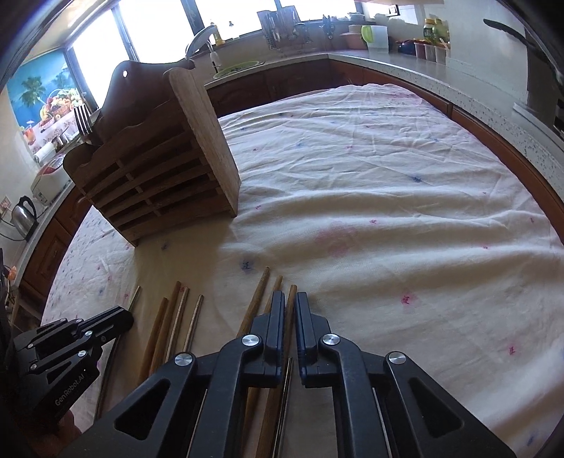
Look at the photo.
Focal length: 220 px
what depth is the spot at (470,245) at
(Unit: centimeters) about 11.4 centimeters
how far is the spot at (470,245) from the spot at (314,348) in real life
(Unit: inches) about 5.2 inches
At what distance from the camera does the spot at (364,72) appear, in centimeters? about 51.7 centimeters
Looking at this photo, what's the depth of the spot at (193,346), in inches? about 4.8 inches
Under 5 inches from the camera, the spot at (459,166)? no
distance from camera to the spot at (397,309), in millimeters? about 108 millimeters
